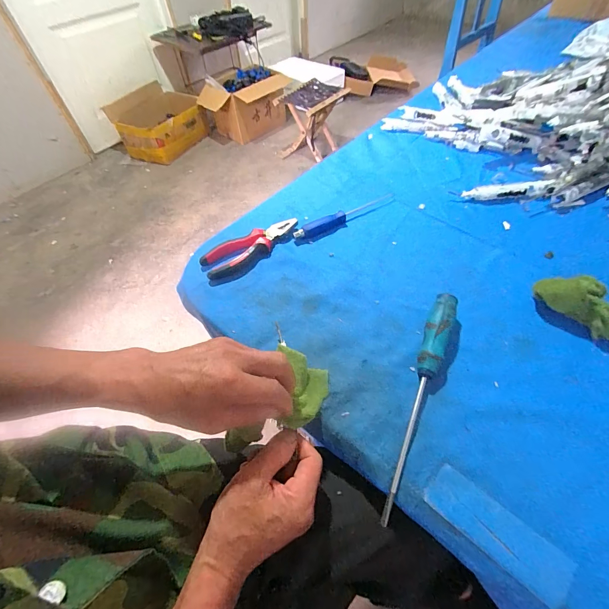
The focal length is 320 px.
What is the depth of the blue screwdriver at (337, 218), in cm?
51.5
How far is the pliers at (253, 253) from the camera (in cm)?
48.1
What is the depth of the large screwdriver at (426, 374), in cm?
33.4
